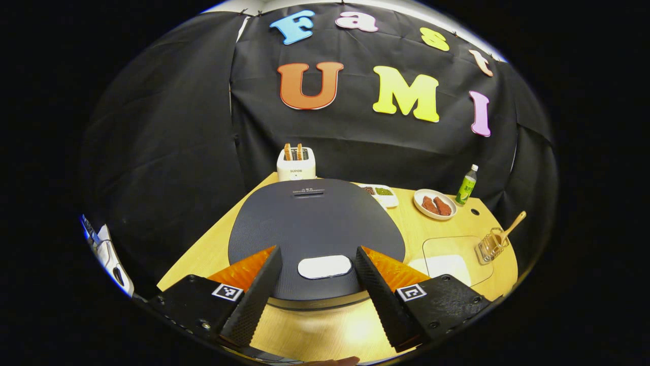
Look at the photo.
- From the camera, how far is the surface at 404,110?
a: 56.1 cm
b: 111.5 cm
- a: 56.1 cm
- How distant is the surface at 305,196 from the surface at 272,109?
a: 60.3 cm
b: 111.3 cm
- a: 60.3 cm
- What's the distance between the surface at 190,220 and the surface at 238,276?
a: 164.0 cm
b: 77.9 cm
c: 345.0 cm
- b: 77.9 cm
- For the surface at 260,163 and the surface at 272,109, whose distance to the camera is larger?
a: the surface at 272,109
b: the surface at 260,163
- b: the surface at 260,163
- What's the camera depth reading for the surface at 250,86?
a: 88.9 cm
b: 56.3 cm
c: 140.6 cm
d: 35.6 cm
- b: 56.3 cm
